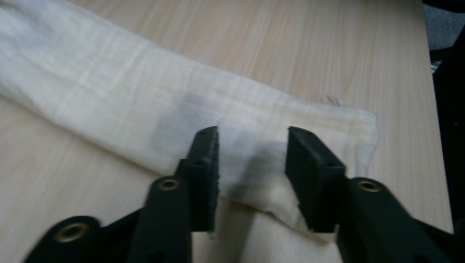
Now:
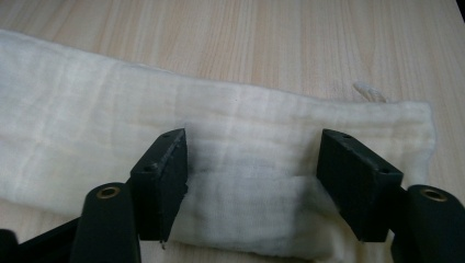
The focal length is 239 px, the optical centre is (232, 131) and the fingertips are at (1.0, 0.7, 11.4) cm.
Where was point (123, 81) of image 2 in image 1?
[153, 56]
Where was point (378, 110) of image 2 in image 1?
[339, 109]
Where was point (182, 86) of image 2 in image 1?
[196, 67]
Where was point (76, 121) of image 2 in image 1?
[112, 76]
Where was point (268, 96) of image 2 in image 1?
[258, 87]
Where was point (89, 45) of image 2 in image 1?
[132, 27]
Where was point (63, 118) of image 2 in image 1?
[103, 72]
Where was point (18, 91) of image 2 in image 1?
[74, 48]
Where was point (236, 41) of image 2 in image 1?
[245, 47]
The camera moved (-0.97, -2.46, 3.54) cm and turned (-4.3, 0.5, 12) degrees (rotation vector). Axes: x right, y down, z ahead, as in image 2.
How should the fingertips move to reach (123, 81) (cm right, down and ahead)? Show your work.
In image 1: (153, 56)
Lens distortion: small
Without the rotation = (153, 56) rotated by (4.3, -0.5, -12) degrees = (133, 55)
Disparity in y = 55 - 81 = -26 px
Pixels from centre = 55 - 131 = -76 px
Depth = (focal length * move down - pixels from centre * move ahead) / disparity = (239 * (-2.46) - (-76) * 3.54) / (-26) = (-587.94 - (-269.04)) / (-26) = -318.9 / (-26) = 12.3 cm
Right of the camera = (x - centre x) * depth / focal length = (123 - 232) * 12.3 / 239 = -5.6 cm
Down from the camera = (y - centre y) * depth / focal length = (81 - 131) * 12.3 / 239 = -2.6 cm
From the fingertips = (right, down, depth) - fingertips = (-5.6, -2.6, 12.3) - (1.0, 0.7, 11.4) = (-6.6, -3.3, 0.9) cm
Is that point where the fingertips would close? no
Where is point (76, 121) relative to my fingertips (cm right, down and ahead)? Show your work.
In image 1: (112, 76)
Lens distortion: small
Without the rotation = (112, 76) rotated by (4.3, -0.5, -12) degrees = (96, 84)
Disparity in y = 84 - 121 = -37 px
Pixels from centre = 84 - 131 = -47 px
Depth = (focal length * move down - pixels from centre * move ahead) / disparity = (239 * (-2.46) - (-47) * 3.54) / (-37) = (-587.94 - (-166.38)) / (-37) = -421.56 / (-37) = 11.4 cm
Right of the camera = (x - centre x) * depth / focal length = (76 - 232) * 11.4 / 239 = -7.4 cm
Down from the camera = (y - centre y) * depth / focal length = (121 - 131) * 11.4 / 239 = -0.5 cm
From the fingertips = (right, down, depth) - fingertips = (-7.4, -0.5, 11.4) - (1.0, 0.7, 11.4) = (-8.4, -1.2, 0.0) cm
Is that point where the fingertips would close? no
